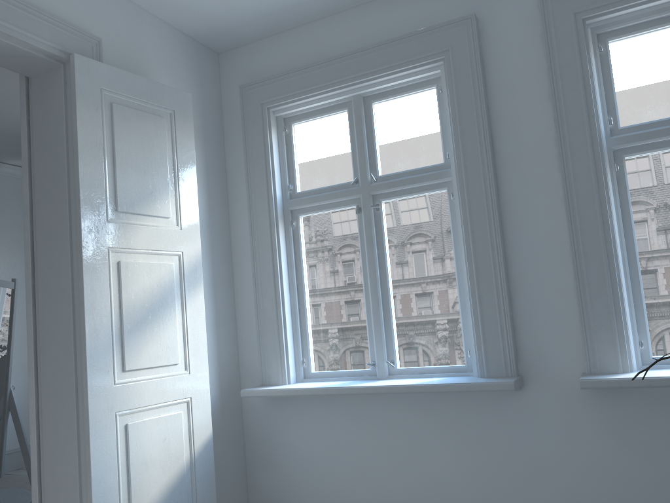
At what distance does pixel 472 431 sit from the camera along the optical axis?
283 cm

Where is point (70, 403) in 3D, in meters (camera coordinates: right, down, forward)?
(-1.12, 0.60, 2.45)

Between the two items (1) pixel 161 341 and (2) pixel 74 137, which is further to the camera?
(1) pixel 161 341

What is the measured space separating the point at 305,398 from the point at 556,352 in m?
1.36

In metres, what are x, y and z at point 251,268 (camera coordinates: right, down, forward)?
(-0.50, 0.04, 3.46)

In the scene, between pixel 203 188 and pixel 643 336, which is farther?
pixel 203 188

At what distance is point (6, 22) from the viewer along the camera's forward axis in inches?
91.1

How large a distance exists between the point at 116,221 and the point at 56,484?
1155mm

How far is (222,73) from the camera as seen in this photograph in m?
3.64

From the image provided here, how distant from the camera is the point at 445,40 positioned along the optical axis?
9.63 ft

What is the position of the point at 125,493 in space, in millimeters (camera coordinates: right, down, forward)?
(-901, 993, 2492)

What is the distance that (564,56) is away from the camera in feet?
8.78

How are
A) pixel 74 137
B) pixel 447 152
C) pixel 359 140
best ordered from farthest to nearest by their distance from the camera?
pixel 359 140, pixel 447 152, pixel 74 137

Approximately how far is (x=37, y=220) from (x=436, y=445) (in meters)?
2.17

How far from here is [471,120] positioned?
2854 mm

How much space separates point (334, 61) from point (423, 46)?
514mm

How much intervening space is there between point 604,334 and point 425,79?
1.56m

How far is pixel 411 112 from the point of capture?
315 centimetres

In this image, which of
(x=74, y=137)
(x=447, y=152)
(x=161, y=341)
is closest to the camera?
(x=74, y=137)

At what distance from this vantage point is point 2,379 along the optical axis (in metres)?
3.31

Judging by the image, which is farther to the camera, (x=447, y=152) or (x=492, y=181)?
(x=447, y=152)

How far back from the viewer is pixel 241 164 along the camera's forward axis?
139 inches

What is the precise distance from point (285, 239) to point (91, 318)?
1.25 meters
